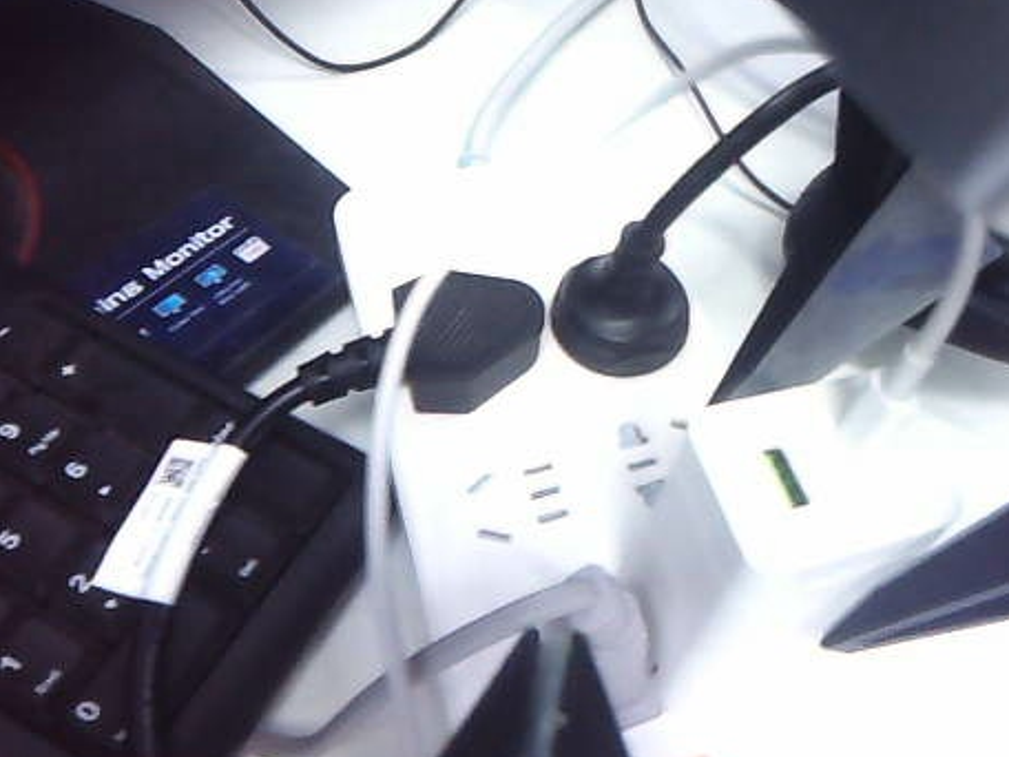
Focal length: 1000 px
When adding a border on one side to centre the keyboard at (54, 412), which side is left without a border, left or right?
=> right
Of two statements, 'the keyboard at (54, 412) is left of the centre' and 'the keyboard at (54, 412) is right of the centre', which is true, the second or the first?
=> the first
